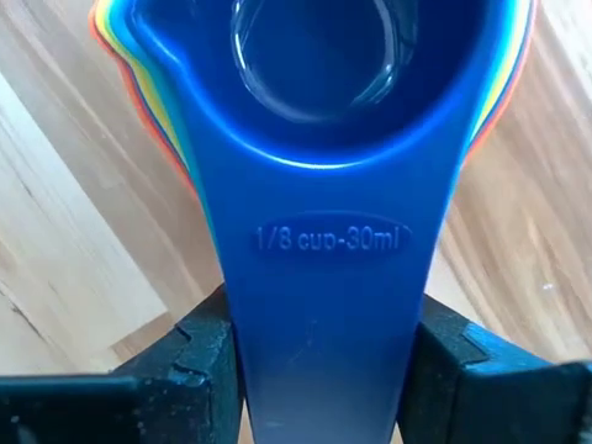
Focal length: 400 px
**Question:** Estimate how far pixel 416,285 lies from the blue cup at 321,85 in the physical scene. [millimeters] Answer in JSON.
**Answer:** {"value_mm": 42}

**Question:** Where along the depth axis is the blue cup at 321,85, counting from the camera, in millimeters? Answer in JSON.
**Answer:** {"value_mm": 79}

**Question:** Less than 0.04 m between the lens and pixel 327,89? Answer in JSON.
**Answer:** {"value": false}

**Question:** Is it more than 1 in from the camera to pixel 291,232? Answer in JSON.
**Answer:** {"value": true}

